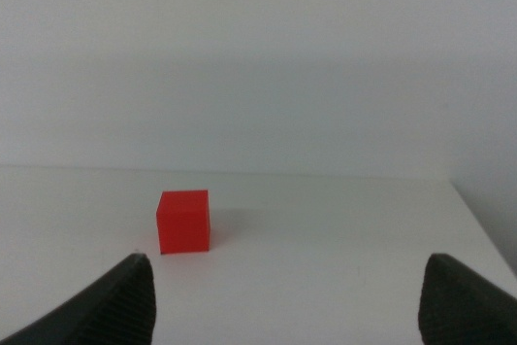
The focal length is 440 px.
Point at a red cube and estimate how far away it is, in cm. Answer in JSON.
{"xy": [183, 226], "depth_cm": 45.4}
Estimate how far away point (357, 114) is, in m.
0.60
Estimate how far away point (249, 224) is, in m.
0.52
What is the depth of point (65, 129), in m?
0.64
